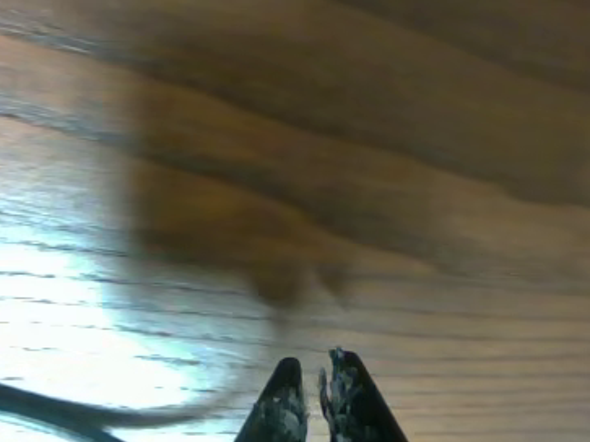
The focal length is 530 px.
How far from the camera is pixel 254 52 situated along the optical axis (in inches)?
3.93

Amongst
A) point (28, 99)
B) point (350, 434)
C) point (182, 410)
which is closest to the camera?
point (350, 434)

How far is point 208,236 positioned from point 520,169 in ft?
0.23

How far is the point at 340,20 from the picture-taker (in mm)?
101

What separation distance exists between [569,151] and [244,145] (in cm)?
7.3

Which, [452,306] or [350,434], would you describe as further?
[452,306]

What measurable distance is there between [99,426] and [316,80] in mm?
85

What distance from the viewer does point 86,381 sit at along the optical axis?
4.31 inches

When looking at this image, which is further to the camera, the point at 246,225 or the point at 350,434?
the point at 246,225

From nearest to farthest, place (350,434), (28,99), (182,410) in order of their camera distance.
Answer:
1. (350,434)
2. (28,99)
3. (182,410)

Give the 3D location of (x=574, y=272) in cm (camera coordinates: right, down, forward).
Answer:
(6.8, 1.2, 12.7)

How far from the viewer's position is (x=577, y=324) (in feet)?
0.43

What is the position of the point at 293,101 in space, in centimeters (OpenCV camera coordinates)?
(0.0, -2.3, 10.3)

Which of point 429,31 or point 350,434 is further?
point 429,31

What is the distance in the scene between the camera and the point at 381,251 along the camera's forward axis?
0.12 metres

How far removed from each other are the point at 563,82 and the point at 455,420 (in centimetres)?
8.4

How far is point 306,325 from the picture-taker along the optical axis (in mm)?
116

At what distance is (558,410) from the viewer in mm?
136

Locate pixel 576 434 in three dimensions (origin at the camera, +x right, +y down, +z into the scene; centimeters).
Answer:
(7.6, 5.8, 13.9)

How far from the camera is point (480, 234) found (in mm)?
119

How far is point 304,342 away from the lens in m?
0.12

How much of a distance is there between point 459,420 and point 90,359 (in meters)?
0.09

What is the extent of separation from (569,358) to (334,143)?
0.276ft
